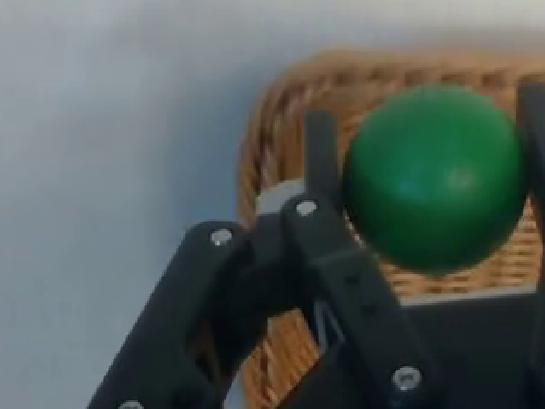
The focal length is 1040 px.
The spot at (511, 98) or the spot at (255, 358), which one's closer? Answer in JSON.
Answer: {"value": "spot at (511, 98)"}
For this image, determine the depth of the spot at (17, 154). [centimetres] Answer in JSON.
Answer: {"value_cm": 41.2}
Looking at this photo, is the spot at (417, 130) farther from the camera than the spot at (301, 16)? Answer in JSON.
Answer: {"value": false}
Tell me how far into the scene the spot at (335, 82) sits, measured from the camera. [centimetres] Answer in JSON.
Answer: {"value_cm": 32.6}
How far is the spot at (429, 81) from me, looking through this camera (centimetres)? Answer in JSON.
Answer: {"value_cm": 32.4}
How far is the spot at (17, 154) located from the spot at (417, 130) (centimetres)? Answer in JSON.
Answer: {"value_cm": 24.7}
